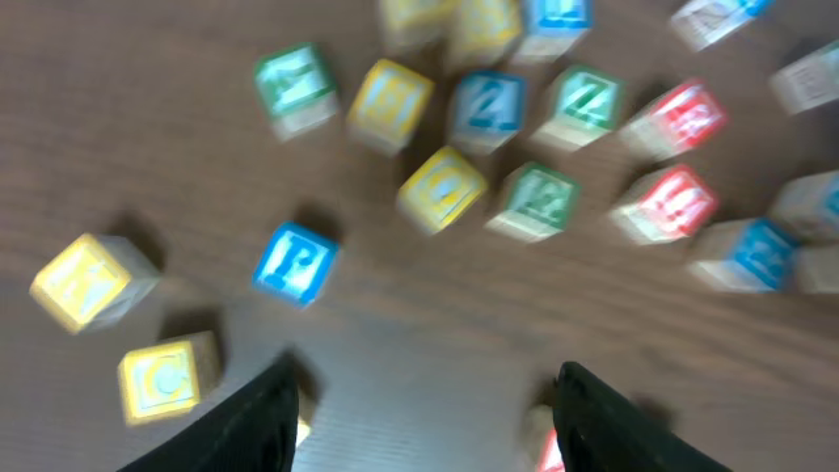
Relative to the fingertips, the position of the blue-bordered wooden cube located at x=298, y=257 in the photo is higher.
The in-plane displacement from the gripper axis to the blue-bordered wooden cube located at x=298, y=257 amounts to 2 in to the left and 1 in down.
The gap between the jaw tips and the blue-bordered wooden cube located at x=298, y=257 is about 5 in.
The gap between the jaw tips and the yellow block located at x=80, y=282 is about 7 in.
